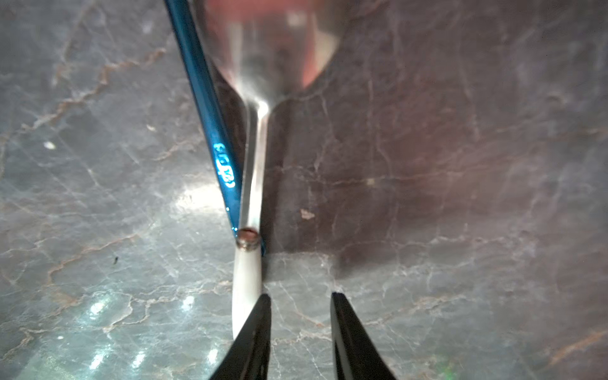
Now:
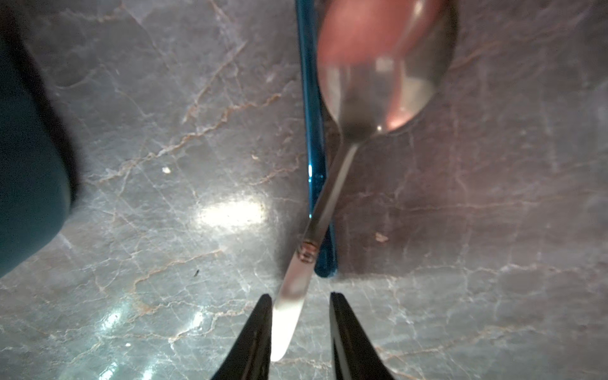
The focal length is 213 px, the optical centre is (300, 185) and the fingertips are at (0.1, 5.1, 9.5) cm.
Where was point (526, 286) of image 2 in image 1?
[456, 257]
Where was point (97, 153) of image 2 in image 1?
out of view
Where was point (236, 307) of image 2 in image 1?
[168, 293]
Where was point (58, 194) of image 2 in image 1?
out of view
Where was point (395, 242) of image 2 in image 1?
[322, 218]
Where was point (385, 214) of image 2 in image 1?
[307, 190]
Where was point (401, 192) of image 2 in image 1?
[321, 164]
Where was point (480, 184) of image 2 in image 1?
[403, 154]
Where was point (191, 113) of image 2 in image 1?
[60, 73]
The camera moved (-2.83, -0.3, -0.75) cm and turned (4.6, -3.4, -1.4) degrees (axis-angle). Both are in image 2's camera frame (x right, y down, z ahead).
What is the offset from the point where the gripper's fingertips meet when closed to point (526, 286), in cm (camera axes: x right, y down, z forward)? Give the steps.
Same point in image 1: (456, 257)
Lens distortion: small
With the camera's turn undone = (456, 257) rotated by (-4.6, 3.4, 1.4) degrees = (480, 285)
Parallax in x = 480 − 526 = -46 px
Pixels from centre = 480 − 300 = 180 px
Depth = (focal length × move right − pixels from centre × move ahead) ÷ parallax = (213 × (-2.83) − 180 × (-0.75)) ÷ (-46) = (-602.79 − (-135)) ÷ (-46) = -467.79 ÷ (-46) = 10.2 cm
Right of the camera ≈ 10.9 cm
Down from the camera ≈ 4.5 cm
From the fingertips = (right, down, depth) − fingertips = (10.9, 4.5, 10.2) − (0.1, 5.1, 9.5) = (10.8, -0.6, 0.7) cm
Would closing now pinch that exact spot? no
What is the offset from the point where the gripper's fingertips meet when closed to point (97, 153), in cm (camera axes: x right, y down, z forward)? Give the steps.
Same point in image 1: out of view, so can't triangulate
Depth by eye ≈ 8.8 cm
Right of the camera = (x − centre x) × depth ÷ focal length = (97 − 300) × 8.8 ÷ 213 = -8.4 cm
Down from the camera = (y − centre y) × depth ÷ focal length = (153 − 185) × 8.8 ÷ 213 = -1.3 cm
From the fingertips = (right, down, depth) − fingertips = (-8.4, -1.3, 8.8) − (0.1, 5.1, 9.5) = (-8.5, -6.4, -0.7) cm
Would closing now pinch that exact spot? no
